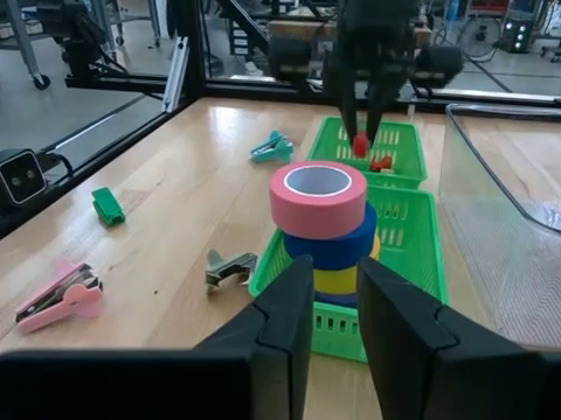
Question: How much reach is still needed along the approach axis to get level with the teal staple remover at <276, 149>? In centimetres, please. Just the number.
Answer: 39.2

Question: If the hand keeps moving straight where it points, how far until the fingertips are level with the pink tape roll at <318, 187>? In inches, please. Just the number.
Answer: 5.4

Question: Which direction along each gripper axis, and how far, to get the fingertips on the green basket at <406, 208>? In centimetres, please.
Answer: right 7.8 / down 5.8 / forward 21.1

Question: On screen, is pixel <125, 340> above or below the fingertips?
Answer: Below.

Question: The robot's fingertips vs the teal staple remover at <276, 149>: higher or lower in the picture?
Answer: Lower.

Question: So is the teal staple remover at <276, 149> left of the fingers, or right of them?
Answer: left

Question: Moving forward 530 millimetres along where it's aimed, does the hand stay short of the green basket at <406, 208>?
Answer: No.

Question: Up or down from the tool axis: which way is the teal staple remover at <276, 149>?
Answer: down

